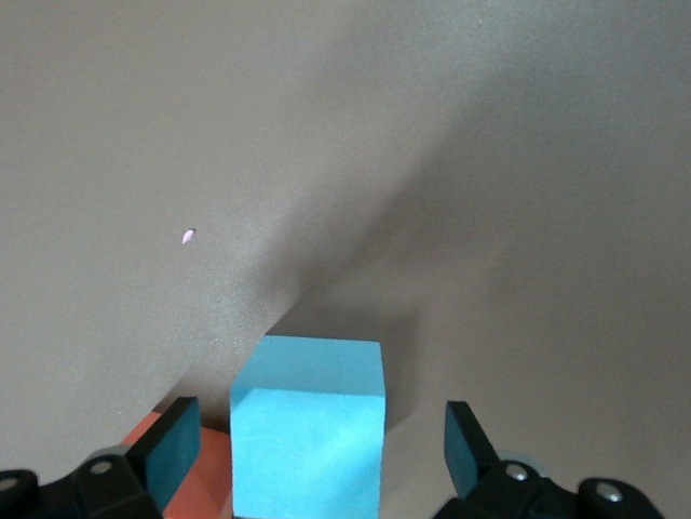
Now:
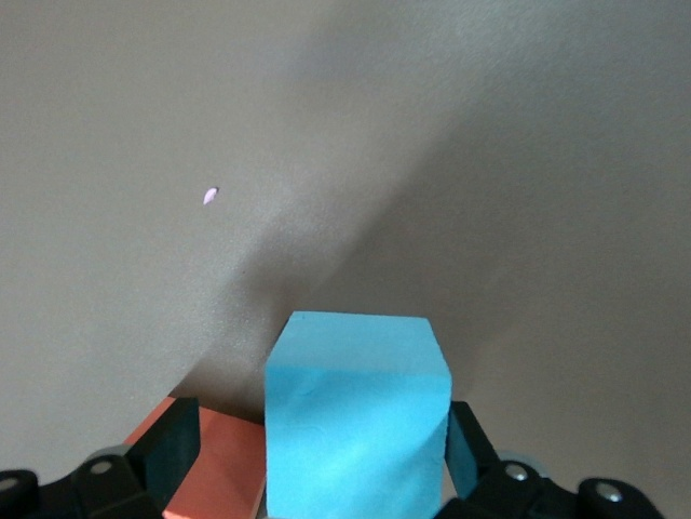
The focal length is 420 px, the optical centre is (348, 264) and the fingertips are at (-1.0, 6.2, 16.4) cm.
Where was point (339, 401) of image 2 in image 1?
[293, 417]
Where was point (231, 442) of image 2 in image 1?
[205, 451]
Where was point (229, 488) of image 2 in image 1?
[204, 491]
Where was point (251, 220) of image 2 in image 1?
[223, 257]
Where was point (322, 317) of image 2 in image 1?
[286, 341]
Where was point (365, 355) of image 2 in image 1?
[317, 376]
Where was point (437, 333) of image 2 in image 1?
[385, 356]
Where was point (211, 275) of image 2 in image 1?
[189, 304]
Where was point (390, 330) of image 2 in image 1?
[343, 353]
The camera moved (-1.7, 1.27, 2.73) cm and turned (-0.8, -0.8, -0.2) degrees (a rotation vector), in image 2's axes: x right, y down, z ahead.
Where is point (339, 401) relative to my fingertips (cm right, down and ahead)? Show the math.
Match in image 1: (293, 417)
Lens distortion: small
With the camera's turn undone = (293, 417) rotated by (0.8, 0.8, 0.2) degrees = (299, 410)
Disparity in x = 299 - 339 = -40 px
Pixels from centre = 299 - 348 = -49 px
Depth = (focal length * move right - pixels from centre * move ahead) / disparity = (420 * (-1.7) - (-49) * 2.73) / (-40) = (-714 - (-133.77)) / (-40) = -580.23 / (-40) = 14.5 cm
Right of the camera = (x - centre x) * depth / focal length = (339 - 348) * 14.5 / 420 = -0.3 cm
Down from the camera = (y - centre y) * depth / focal length = (401 - 264) * 14.5 / 420 = 4.7 cm
Offset = (right, down, depth) - fingertips = (-0.3, 4.7, 14.5) - (-1.0, 6.2, 16.4) = (0.7, -1.5, -1.9) cm
Is that point where the fingertips would close? maybe
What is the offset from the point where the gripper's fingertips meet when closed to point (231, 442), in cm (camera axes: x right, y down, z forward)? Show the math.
Match in image 1: (205, 451)
Lens distortion: small, but the shift is too small to rely on once the turn is undone
Depth ≈ 18.7 cm
Right of the camera = (x - centre x) * depth / focal length = (231 - 348) * 18.7 / 420 = -5.2 cm
Down from the camera = (y - centre y) * depth / focal length = (442 - 264) * 18.7 / 420 = 7.9 cm
Offset = (right, down, depth) - fingertips = (-5.2, 7.9, 18.7) - (-1.0, 6.2, 16.4) = (-4.2, 1.7, 2.3) cm
Is that point where the fingertips would close? no
